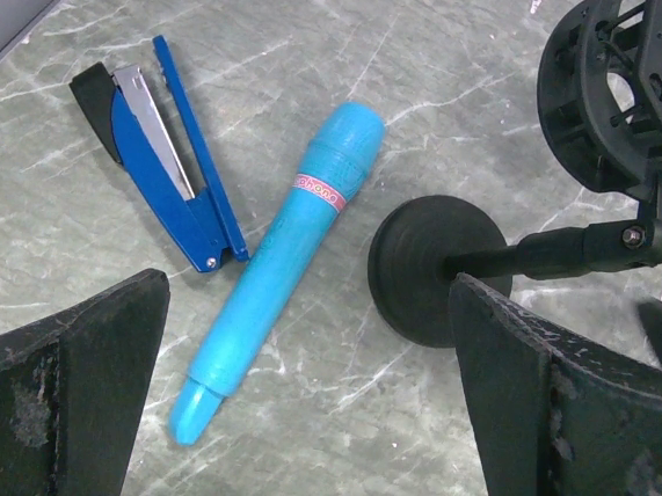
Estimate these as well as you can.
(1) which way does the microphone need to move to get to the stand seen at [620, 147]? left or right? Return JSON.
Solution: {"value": "right"}
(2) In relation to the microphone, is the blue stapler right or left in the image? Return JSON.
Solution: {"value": "left"}
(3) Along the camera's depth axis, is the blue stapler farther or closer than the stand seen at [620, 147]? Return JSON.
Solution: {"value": "farther"}
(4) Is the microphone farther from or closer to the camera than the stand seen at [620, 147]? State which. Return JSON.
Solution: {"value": "farther"}
